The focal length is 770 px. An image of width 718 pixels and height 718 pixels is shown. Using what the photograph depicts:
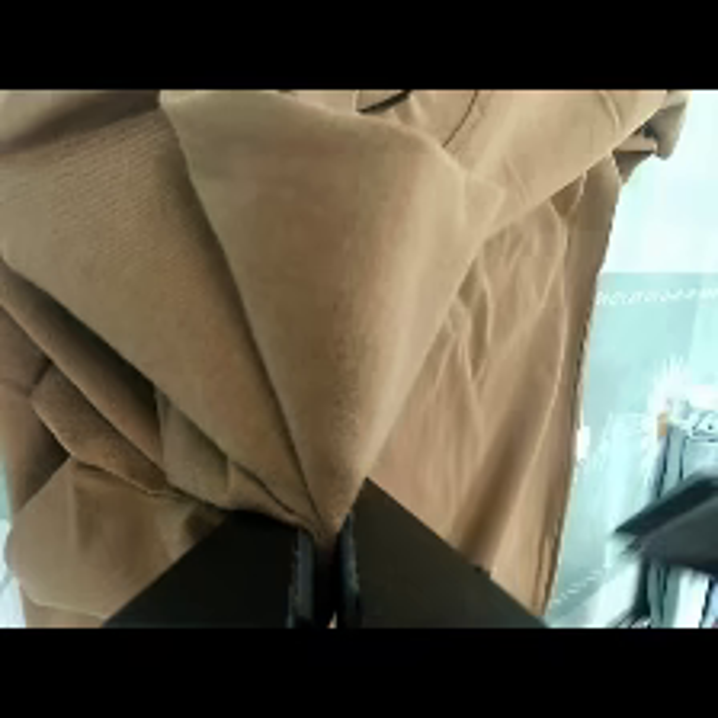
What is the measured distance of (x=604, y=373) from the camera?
547 millimetres

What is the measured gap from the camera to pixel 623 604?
672 millimetres

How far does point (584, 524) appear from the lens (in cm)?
57.7

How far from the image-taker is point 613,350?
1.809ft

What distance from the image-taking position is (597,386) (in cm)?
54.5

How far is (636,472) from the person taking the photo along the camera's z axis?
0.63m

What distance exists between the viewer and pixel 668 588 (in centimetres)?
73.3

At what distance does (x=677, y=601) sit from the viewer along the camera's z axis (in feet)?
2.45

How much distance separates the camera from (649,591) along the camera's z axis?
71.7 centimetres
